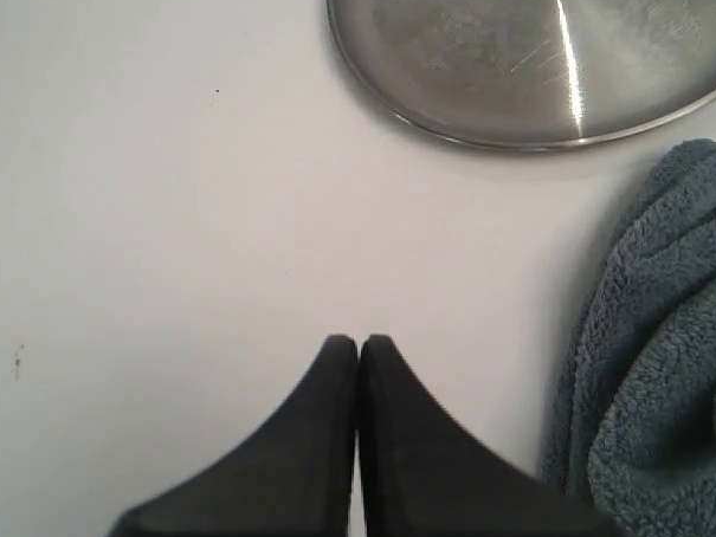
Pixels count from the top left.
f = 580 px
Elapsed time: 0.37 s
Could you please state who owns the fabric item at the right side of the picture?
The owner of the fabric item cannot be determined from the photo.
Would you say the towel at (653, 363) lies more than 10 centimeters from where the camera is?
Yes.
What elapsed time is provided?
0.37 s
Could you estimate how far the plate at (505, 56) is from the camera, in cm?
31.6
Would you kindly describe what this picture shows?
The picture shows a round, shiny metal object at the top, a dark grey-blue cloth at the right, and a pair of dark gripper fingers at the bottom edge, all above or on a pale surface.
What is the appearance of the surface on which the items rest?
The items rest on a plain, pale surface with a few small dark marks.
